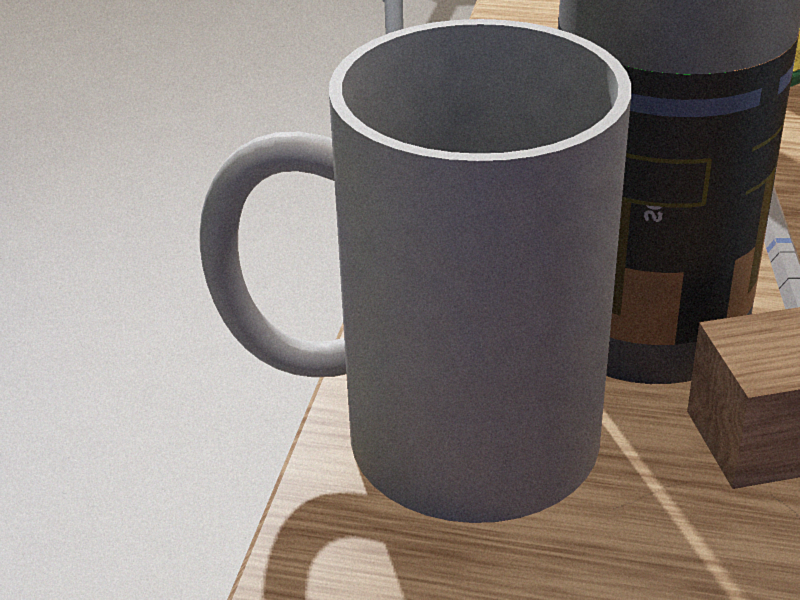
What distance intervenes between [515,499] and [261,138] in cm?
11.4

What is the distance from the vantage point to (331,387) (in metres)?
0.399

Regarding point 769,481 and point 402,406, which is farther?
point 769,481

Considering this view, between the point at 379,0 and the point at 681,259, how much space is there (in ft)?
6.988

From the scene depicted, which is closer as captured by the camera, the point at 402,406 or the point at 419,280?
the point at 419,280

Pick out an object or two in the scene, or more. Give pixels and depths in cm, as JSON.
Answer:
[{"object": "mug", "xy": [456, 259], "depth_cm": 30.3}]

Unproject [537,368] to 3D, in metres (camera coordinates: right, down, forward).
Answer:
(0.034, 0.017, 0.325)

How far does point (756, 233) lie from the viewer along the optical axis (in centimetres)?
37.8

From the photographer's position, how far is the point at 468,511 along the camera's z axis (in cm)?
35.1

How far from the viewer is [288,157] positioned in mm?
325

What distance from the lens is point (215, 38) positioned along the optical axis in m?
2.317

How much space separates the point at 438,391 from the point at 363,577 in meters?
0.053

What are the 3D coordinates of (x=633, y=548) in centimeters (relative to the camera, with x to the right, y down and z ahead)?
(6.0, 6.4, 34.5)

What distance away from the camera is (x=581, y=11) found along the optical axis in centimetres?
34.4

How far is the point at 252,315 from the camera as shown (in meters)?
0.358

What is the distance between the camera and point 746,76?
33.9 cm

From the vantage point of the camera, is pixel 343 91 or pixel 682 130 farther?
pixel 682 130

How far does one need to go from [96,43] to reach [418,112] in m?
2.068
